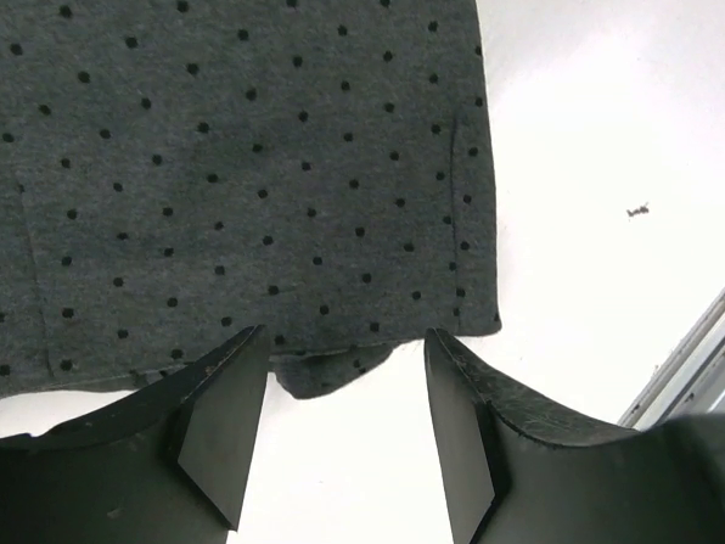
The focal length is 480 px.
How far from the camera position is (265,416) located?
0.253 m

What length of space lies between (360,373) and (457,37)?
152 millimetres

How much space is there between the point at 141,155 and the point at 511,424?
177 mm

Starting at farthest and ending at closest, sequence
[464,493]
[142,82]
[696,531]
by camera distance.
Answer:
[142,82]
[464,493]
[696,531]

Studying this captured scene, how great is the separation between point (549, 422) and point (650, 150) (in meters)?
0.231

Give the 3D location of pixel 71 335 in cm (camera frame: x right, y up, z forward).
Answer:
(-11.6, -2.5, 18.8)

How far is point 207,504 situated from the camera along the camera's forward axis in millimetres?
91

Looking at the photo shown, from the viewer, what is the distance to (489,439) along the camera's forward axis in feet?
0.238

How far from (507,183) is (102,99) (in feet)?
0.610

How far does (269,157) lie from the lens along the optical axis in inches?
7.81

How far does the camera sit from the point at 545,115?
24.0 cm

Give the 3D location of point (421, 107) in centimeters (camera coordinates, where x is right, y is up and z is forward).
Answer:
(2.5, 7.0, 20.6)

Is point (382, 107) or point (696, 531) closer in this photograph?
point (696, 531)

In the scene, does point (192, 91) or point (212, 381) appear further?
point (192, 91)

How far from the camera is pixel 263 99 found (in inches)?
7.55

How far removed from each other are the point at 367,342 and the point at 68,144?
5.68 inches

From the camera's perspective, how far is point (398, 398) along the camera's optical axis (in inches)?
10.17

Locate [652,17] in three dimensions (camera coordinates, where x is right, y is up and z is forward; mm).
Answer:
(144, 126, 237)

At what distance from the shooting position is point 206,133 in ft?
0.629

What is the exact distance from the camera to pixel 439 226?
0.212 meters

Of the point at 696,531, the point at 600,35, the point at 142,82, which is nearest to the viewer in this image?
the point at 696,531

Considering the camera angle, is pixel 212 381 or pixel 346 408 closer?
pixel 212 381

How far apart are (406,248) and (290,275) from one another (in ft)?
0.170
